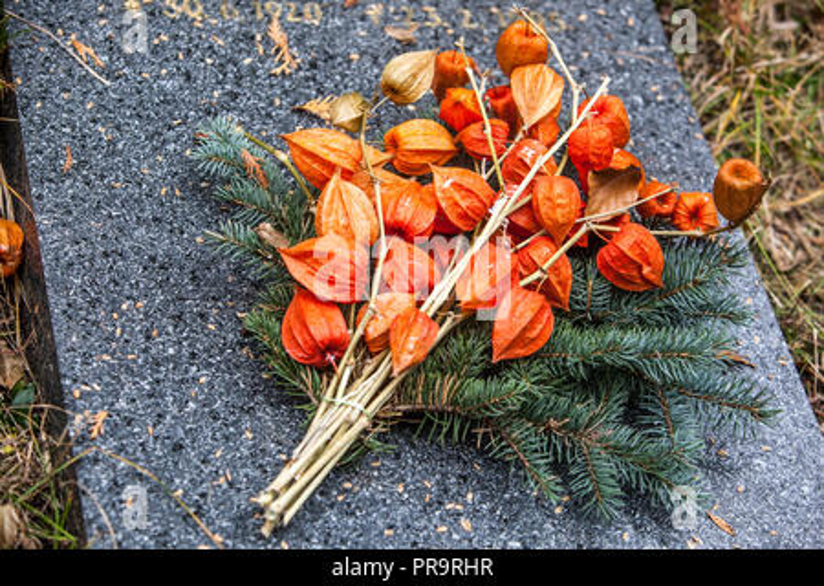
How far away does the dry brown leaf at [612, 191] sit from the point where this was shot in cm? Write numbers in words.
Seventy-seven centimetres.
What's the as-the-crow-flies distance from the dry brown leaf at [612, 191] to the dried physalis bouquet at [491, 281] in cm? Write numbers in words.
Ten centimetres.
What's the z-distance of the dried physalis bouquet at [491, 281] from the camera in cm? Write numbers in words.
Seventy-three centimetres.
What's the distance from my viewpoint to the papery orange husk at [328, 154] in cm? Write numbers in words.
Seventy-six centimetres.
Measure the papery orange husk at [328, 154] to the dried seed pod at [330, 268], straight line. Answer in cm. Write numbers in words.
Eight centimetres.
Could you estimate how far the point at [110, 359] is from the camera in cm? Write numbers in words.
Seventy-five centimetres.
